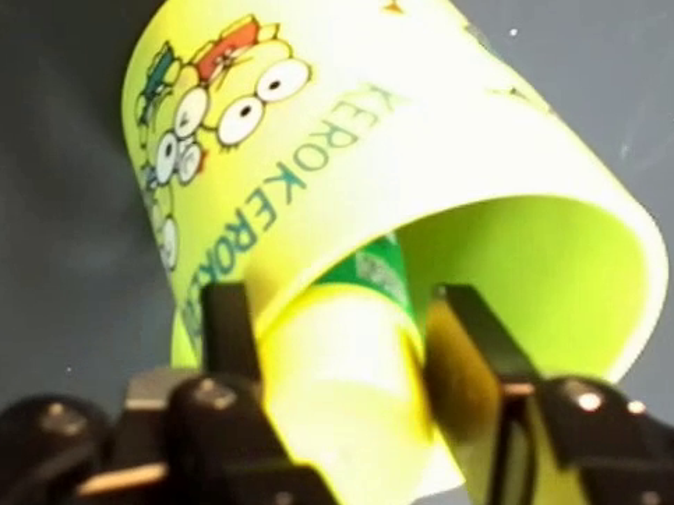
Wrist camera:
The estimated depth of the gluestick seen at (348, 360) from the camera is 16.2 cm.
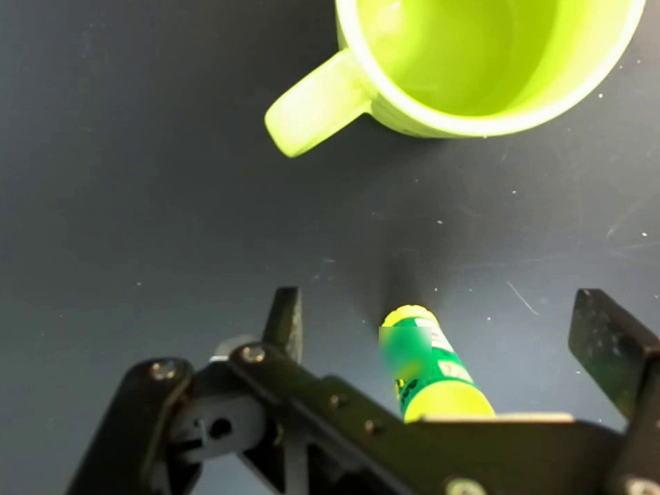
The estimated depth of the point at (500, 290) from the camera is 25.7 cm.
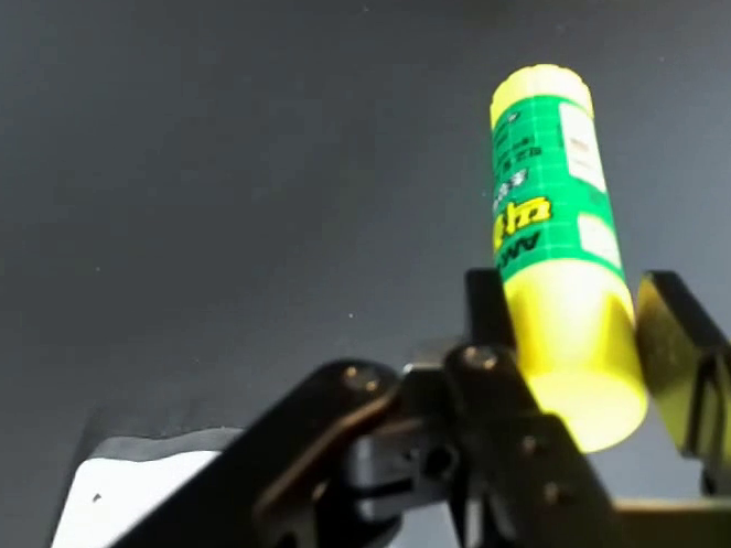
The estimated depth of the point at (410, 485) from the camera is 12.1 cm.
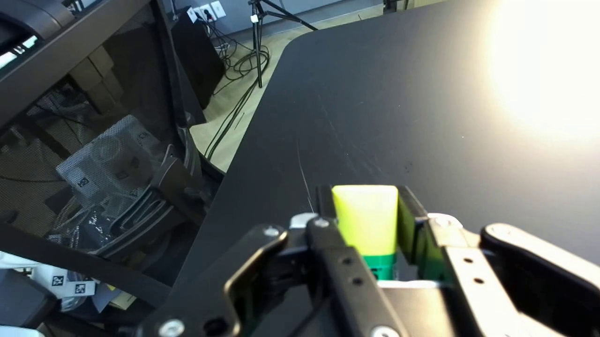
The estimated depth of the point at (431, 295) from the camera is 9.2 cm.
